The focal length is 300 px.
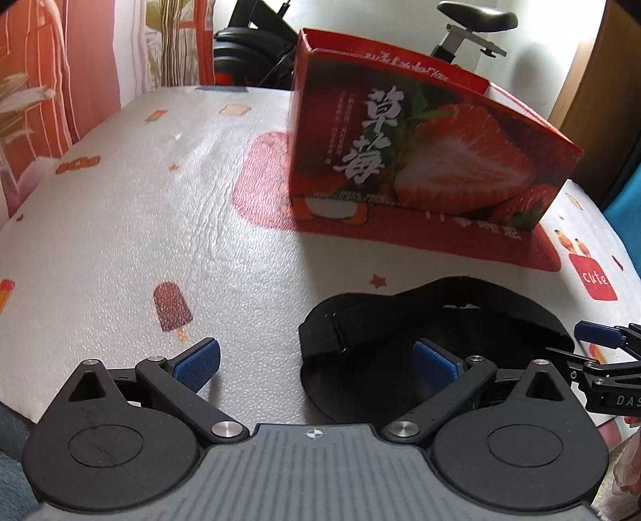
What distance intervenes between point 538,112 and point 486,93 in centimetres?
40.9

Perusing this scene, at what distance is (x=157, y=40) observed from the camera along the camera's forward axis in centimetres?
36.3

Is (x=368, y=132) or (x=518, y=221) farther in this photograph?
(x=518, y=221)

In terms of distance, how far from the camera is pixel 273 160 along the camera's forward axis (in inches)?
11.37

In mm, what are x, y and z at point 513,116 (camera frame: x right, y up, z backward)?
(167, 129, -188)

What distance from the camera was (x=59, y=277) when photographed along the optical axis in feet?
0.524

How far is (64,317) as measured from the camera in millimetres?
144

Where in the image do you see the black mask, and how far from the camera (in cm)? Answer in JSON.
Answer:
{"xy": [436, 320], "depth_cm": 17.8}

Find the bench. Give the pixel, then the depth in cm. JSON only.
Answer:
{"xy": [160, 209], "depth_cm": 21.9}

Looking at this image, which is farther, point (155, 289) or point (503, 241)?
point (503, 241)

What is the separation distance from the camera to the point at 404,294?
6.93 inches

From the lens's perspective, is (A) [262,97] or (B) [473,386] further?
(A) [262,97]

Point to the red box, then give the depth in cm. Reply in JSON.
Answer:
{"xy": [421, 160], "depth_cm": 22.8}

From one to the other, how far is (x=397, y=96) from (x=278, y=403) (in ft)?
0.701

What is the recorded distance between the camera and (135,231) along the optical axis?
200 millimetres

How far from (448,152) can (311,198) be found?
0.127 metres

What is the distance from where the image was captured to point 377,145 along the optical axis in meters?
0.217

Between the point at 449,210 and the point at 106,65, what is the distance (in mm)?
496

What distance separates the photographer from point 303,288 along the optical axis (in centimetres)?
19.5

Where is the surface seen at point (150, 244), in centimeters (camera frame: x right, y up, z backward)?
(-12.1, 1.8, -19.5)
